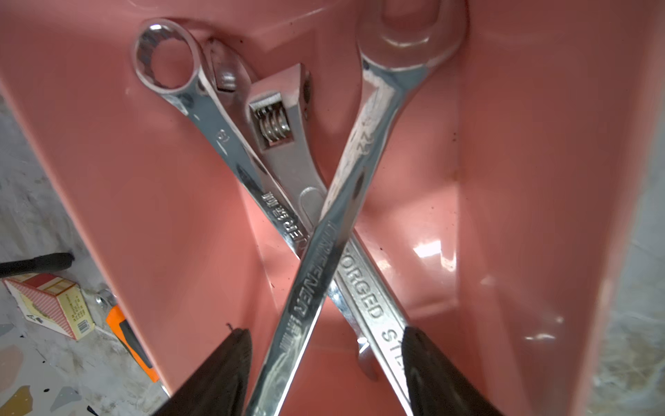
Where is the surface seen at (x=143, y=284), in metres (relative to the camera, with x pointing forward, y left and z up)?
(0.102, 0.080, -0.032)

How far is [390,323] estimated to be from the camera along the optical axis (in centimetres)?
11.1

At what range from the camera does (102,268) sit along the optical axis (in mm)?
91

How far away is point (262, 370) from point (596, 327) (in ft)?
0.415

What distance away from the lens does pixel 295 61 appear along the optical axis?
122 millimetres

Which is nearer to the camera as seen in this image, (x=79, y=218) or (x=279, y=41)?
(x=79, y=218)

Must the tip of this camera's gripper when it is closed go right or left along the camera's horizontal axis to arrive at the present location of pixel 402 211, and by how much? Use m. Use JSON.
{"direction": "right", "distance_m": 0.043}

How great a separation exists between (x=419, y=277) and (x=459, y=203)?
0.164 feet

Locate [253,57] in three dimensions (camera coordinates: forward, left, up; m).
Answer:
(0.125, 0.040, 0.074)

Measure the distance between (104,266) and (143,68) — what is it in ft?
0.258

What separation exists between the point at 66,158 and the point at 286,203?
0.085 metres

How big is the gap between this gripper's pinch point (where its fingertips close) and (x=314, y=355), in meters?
0.113

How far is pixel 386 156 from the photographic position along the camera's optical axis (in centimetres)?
12.6

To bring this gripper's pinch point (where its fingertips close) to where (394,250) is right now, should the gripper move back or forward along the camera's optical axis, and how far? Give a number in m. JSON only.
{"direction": "forward", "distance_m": 0.050}

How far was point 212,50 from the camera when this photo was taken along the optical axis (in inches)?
4.41

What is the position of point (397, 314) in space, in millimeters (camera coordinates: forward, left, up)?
(110, -33, -47)

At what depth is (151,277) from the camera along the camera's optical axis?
10.5 centimetres

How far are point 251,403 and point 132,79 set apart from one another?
0.159 m

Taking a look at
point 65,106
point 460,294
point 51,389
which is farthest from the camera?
point 51,389

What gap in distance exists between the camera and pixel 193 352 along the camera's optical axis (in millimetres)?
114

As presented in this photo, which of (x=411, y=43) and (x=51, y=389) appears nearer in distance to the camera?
(x=411, y=43)

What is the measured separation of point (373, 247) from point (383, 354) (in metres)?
0.055

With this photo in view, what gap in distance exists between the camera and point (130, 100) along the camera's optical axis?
4.21 inches

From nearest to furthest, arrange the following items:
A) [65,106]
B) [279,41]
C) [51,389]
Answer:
[65,106] < [279,41] < [51,389]

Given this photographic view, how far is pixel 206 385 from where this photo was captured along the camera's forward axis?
64 millimetres

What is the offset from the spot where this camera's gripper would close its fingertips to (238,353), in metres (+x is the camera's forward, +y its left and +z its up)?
(-0.012, 0.032, 0.002)
